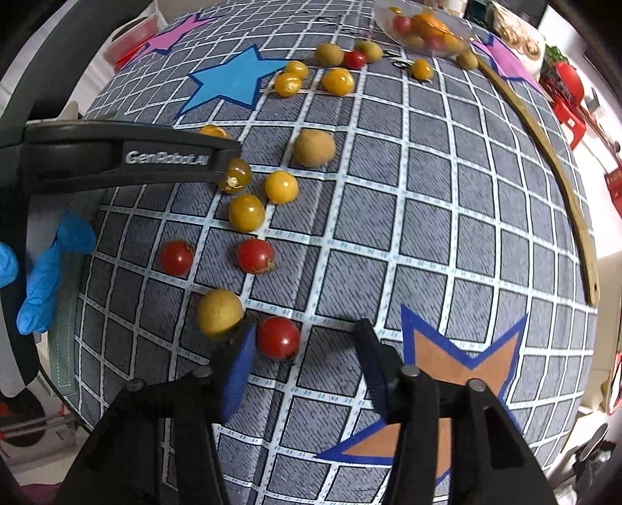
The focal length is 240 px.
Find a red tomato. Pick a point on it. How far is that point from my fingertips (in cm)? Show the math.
Where the fingertips would meet: pixel (307, 330), depth ~ 12.9 cm
Red tomato: pixel (279, 336), depth ~ 11.1 cm
Forward = object depth - fingertip depth = 11.1 - 12.9 = -1.8 cm
Right of the fingertips ~ -1.4 cm
Down from the fingertips ~ -0.2 cm
Distance = sqrt(forward**2 + right**2 + down**2) = sqrt((-1.8)**2 + (-1.4)**2 + (-0.2)**2) = 2.3 cm
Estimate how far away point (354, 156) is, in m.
0.14
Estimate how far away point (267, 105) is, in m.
0.16
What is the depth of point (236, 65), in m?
0.18
